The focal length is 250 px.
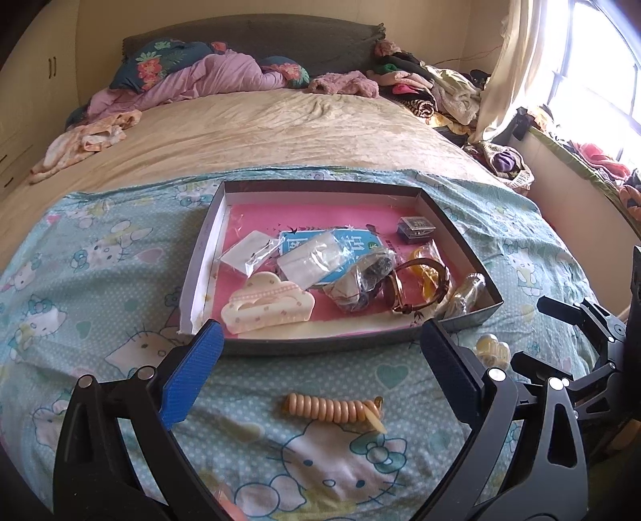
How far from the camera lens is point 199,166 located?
0.408 m

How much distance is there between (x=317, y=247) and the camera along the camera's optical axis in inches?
9.96

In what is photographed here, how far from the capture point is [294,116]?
71.7 centimetres

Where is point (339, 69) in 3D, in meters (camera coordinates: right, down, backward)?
(0.148, -1.442, -1.515)

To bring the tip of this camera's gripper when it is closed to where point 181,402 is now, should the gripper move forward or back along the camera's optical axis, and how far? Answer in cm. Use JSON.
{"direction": "back", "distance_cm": 6.8}

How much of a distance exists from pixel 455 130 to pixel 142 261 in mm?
1885

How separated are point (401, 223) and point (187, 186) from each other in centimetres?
33.3

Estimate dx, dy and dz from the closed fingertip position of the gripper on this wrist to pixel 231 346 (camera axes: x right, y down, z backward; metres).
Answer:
(-0.064, 0.030, -0.030)

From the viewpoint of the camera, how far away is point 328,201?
34.9cm

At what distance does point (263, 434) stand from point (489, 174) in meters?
0.839

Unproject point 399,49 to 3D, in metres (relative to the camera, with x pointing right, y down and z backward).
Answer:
(0.630, -1.644, -1.386)

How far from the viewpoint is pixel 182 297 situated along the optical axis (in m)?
0.172

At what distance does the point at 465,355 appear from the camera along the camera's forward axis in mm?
74

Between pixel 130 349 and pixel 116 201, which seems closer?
pixel 130 349

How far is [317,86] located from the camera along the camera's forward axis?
1.132 meters

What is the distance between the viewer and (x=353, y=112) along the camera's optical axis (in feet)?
2.798

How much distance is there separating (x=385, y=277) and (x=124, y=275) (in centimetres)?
27.6

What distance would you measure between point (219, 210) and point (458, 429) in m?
0.350

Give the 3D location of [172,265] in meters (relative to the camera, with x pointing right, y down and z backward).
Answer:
(-0.159, 0.011, -0.232)

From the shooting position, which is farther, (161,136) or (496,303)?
(161,136)

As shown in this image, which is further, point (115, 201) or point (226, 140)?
point (226, 140)

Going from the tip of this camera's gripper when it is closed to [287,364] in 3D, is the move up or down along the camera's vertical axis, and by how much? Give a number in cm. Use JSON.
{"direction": "down", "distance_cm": 5.2}

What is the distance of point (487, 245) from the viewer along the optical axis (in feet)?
1.049

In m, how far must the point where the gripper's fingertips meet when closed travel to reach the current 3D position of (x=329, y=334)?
0.083

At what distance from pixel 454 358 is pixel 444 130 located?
1.819m

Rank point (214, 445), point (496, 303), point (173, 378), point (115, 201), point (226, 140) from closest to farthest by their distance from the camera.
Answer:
point (173, 378), point (214, 445), point (496, 303), point (115, 201), point (226, 140)

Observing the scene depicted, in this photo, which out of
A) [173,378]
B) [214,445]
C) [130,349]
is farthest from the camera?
[130,349]
